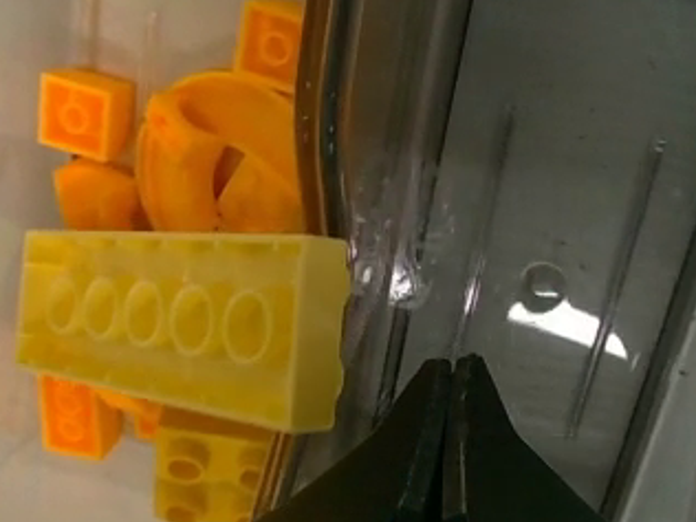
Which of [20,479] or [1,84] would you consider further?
[20,479]

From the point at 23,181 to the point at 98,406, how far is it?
58mm

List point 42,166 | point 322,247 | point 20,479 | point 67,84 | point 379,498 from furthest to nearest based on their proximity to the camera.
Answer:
point 20,479 > point 42,166 > point 67,84 > point 322,247 > point 379,498

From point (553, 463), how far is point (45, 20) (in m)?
0.158

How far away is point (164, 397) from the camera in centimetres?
16.8

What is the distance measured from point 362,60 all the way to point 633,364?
0.306ft

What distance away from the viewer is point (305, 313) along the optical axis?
0.146m

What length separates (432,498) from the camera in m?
0.090

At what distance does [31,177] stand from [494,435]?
0.510 ft

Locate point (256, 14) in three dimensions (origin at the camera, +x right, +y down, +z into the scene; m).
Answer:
(-0.018, -0.050, 0.181)

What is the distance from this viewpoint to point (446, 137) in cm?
19.0

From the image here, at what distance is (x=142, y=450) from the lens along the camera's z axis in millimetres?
247

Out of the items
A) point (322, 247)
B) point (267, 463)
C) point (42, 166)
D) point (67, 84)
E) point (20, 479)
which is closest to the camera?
point (322, 247)

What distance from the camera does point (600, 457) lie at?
21.0 cm

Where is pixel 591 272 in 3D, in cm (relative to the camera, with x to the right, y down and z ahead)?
(5.5, 0.3, 19.3)

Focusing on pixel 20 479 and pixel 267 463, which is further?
pixel 20 479

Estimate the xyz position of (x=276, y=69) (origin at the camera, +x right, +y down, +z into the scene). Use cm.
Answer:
(-1.4, -3.9, 18.3)

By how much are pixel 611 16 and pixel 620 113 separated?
2.0 cm

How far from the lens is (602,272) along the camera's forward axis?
19.2 centimetres

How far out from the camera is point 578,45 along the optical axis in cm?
17.5

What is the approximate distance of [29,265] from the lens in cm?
20.3

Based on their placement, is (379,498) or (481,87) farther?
(481,87)

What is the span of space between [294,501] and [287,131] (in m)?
0.110
